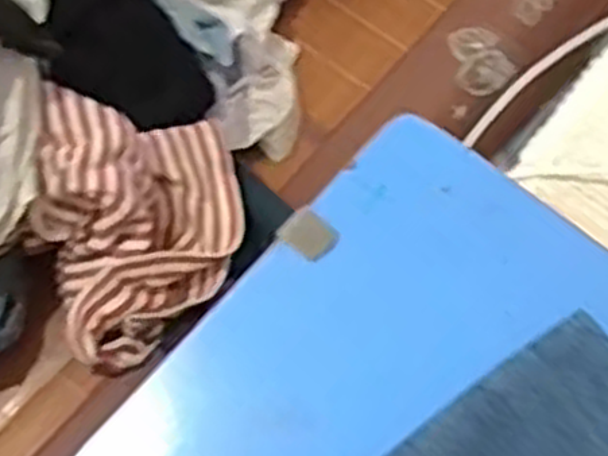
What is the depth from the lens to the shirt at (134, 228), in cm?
89.7
